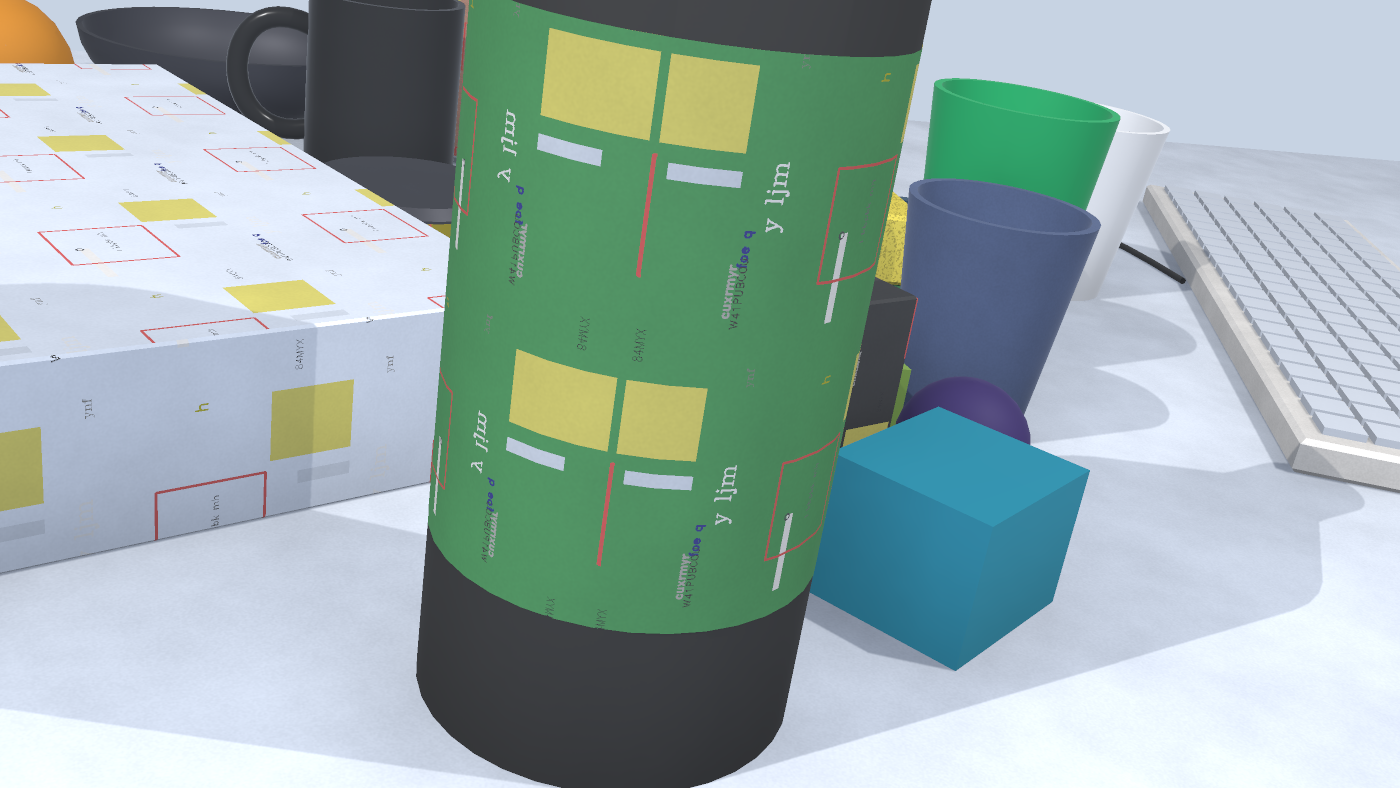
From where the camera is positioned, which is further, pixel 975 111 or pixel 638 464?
pixel 975 111

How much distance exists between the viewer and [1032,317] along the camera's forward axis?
46.0 cm

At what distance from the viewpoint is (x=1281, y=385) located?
555 millimetres

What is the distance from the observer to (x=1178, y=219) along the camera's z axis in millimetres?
813

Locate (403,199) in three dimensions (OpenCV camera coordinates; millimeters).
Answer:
(-117, -77, 540)

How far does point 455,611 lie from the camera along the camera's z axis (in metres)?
0.286

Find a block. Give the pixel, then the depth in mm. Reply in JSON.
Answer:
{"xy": [946, 533], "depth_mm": 342}

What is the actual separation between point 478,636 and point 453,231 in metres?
0.083

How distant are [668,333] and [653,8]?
5.7cm

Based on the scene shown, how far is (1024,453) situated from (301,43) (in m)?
0.605

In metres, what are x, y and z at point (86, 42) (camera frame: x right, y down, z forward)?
(-0.319, -0.183, 0.712)

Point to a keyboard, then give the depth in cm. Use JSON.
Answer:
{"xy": [1298, 325], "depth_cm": 62.9}

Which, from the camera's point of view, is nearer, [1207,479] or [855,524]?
[855,524]

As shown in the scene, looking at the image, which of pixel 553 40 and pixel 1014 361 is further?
pixel 1014 361

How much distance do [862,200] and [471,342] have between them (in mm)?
80

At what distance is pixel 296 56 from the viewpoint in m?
0.828

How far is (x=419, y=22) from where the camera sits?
63.1 centimetres

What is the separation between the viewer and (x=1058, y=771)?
316mm

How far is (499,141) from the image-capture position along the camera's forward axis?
24.7 centimetres
